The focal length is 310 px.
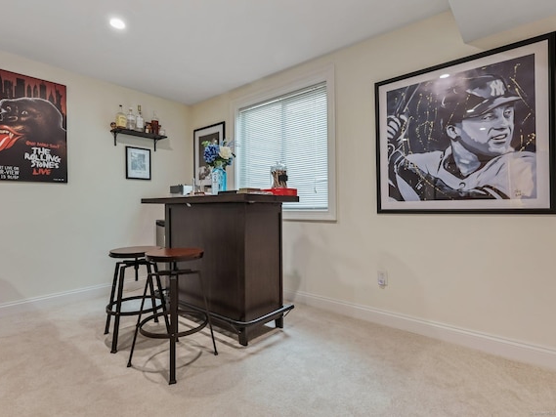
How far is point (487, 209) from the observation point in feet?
7.07

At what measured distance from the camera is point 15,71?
2836 mm

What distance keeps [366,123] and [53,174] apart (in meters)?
3.05

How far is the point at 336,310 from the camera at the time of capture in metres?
2.89

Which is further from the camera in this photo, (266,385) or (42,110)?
(42,110)

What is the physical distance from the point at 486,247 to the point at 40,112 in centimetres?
400

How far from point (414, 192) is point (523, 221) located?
26.7 inches

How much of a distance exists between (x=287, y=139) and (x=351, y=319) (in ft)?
6.25

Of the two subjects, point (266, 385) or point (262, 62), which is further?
point (262, 62)

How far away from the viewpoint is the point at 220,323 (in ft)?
7.67

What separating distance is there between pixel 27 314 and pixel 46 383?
57.5 inches

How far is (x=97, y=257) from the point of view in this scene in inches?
134

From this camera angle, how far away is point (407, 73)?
8.15 ft

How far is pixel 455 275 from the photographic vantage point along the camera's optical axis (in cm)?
230

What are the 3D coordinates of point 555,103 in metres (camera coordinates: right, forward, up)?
(1.65, 1.93, 0.63)

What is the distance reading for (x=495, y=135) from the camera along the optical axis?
6.93 ft

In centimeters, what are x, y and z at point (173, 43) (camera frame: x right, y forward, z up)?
(-91, 269, 143)

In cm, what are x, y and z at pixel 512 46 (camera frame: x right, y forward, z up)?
(150, 206, 104)

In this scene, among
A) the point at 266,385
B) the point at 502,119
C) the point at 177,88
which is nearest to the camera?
the point at 266,385

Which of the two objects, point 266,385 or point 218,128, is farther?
point 218,128

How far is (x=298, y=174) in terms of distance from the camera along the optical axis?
10.8 feet

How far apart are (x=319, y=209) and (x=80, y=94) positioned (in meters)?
2.80

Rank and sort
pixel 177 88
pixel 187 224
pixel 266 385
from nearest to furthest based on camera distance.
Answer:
pixel 266 385 < pixel 187 224 < pixel 177 88
